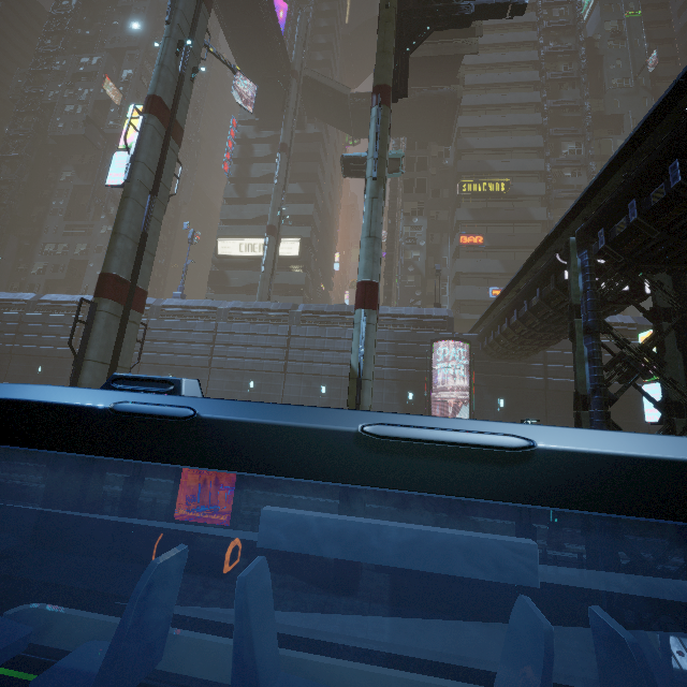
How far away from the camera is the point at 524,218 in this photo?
3591cm

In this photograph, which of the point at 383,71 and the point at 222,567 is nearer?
the point at 222,567

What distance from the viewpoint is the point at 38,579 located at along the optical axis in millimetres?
9820

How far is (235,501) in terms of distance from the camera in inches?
454

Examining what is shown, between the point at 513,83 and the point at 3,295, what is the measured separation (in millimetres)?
57777

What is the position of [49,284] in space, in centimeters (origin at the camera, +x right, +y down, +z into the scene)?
(-4148, -827, 4853)

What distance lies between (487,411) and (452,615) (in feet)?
49.9

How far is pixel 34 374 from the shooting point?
28359 millimetres

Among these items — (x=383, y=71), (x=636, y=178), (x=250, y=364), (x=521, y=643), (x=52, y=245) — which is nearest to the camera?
(x=521, y=643)

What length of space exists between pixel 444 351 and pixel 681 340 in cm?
1425

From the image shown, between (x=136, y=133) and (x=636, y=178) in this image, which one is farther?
(x=136, y=133)

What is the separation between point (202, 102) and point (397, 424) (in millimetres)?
85658

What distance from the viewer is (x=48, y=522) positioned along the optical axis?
11992mm

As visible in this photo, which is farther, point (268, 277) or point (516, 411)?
point (268, 277)

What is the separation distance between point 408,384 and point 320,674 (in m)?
22.5

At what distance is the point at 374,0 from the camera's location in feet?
177

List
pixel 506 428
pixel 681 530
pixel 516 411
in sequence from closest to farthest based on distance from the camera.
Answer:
pixel 506 428 → pixel 681 530 → pixel 516 411

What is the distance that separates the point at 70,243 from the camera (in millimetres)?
48750

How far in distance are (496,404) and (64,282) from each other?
57712mm

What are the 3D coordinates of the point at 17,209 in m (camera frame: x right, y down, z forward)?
(-46.95, -19.26, 49.50)

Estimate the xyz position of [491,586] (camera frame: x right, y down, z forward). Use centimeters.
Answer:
(502, 827, 1168)

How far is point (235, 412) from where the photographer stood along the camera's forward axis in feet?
4.64

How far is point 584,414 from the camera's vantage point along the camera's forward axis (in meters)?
10.7
